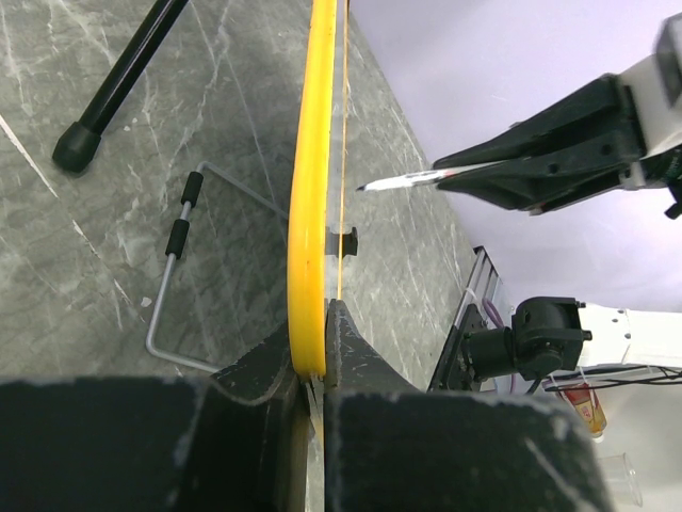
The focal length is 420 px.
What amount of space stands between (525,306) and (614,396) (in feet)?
1.88

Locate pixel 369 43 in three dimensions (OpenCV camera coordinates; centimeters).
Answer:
(5.2, -37.7, 72.6)

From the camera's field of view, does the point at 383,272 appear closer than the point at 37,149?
No

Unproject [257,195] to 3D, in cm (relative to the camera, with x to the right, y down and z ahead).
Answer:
(-7.1, -5.4, 36.1)

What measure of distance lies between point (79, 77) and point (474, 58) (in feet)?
1.98

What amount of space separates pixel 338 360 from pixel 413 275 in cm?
46.7

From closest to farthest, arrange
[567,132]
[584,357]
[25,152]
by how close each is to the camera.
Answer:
[25,152]
[567,132]
[584,357]

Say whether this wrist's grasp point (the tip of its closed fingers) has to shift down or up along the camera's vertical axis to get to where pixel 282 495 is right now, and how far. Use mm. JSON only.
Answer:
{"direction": "down", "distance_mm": 24}

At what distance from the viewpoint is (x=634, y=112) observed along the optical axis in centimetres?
26.6

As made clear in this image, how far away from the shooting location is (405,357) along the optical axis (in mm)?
463

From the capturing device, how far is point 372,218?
1.668 ft

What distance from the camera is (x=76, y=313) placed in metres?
0.22

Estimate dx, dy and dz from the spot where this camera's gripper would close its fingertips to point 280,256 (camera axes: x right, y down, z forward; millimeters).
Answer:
(-44, -19, 210)

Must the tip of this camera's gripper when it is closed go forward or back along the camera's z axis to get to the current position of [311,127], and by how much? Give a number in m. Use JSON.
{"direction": "back", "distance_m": 0.060}

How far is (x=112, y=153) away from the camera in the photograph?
0.27 meters

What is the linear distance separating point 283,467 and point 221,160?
0.31m

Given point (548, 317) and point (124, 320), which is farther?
point (548, 317)

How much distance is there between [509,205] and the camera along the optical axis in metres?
0.34

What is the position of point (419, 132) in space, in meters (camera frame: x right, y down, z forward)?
(0.146, -0.230, 0.763)

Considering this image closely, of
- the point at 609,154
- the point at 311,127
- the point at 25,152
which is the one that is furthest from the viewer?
the point at 609,154

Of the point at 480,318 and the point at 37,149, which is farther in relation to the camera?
the point at 480,318

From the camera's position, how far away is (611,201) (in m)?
0.69

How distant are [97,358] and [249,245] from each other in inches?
5.61

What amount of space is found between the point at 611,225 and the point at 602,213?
0.084ft

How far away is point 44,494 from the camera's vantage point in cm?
2.9

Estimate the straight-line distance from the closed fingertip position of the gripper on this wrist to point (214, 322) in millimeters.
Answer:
160

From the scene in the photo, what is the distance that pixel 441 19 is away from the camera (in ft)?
2.21
